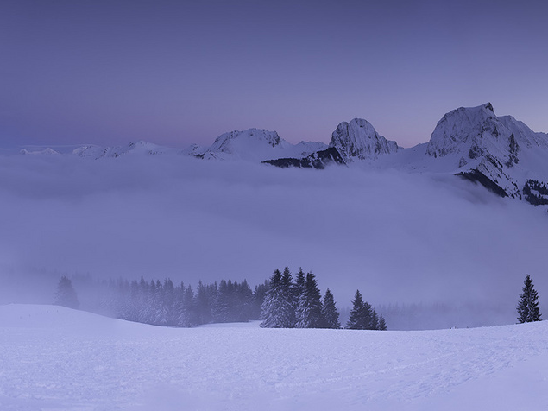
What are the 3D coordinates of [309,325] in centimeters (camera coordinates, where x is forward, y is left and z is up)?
(6340, -450, -1490)

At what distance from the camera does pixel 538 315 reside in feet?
213

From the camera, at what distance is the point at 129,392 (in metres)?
15.0

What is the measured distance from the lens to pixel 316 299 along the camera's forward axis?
219 ft

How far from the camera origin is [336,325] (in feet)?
229

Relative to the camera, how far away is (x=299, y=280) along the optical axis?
2638 inches

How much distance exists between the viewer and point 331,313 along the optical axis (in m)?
69.6

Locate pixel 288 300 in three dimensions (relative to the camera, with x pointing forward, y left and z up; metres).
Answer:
(64.54, -1.97, -12.01)

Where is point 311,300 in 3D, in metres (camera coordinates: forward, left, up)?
(64.99, -4.84, -11.99)

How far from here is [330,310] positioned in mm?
69754

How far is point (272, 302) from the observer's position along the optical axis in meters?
65.1

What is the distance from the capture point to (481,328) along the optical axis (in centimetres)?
2904
